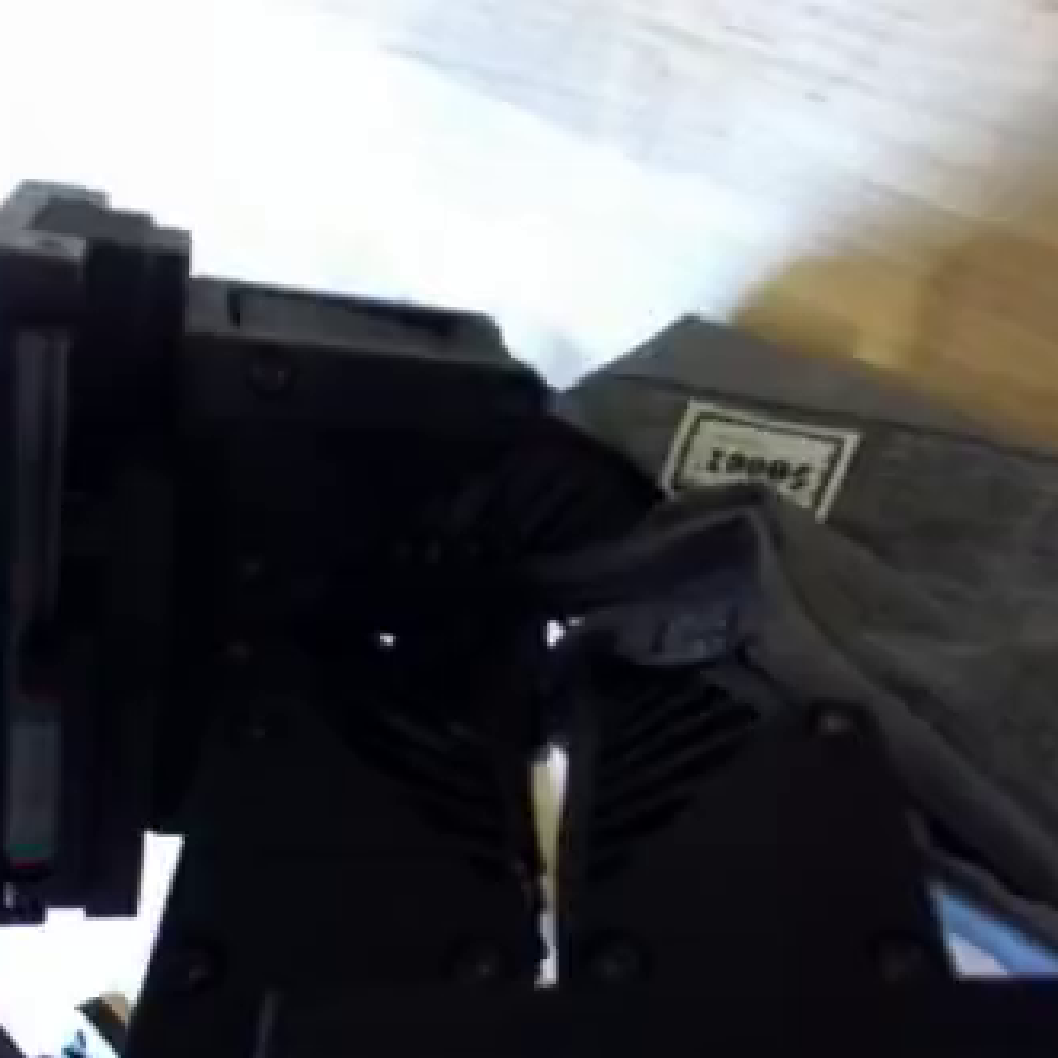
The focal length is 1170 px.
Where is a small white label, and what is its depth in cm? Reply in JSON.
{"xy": [730, 449], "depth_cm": 22.3}
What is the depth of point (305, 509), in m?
0.169
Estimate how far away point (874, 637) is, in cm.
19.1
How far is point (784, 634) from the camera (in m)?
0.188
